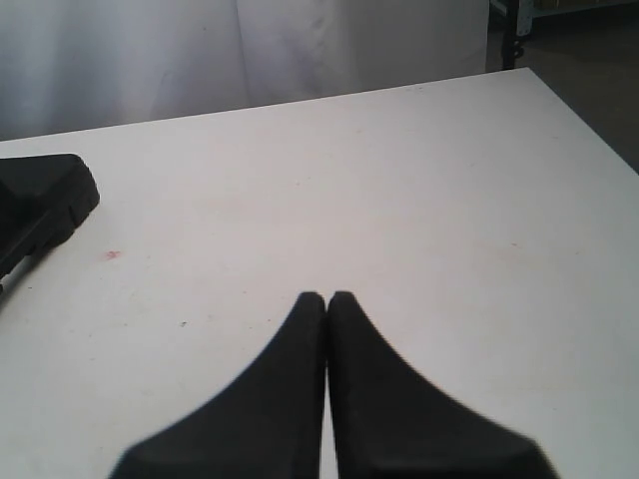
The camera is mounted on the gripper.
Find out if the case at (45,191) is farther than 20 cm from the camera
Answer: Yes.
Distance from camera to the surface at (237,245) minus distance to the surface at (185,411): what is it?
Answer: 12.9 cm.
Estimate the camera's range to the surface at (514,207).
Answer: 43.2 cm.
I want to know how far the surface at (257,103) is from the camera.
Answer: 82.0 cm.
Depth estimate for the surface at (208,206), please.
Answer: 49.6 cm.
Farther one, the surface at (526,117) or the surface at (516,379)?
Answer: The surface at (526,117).
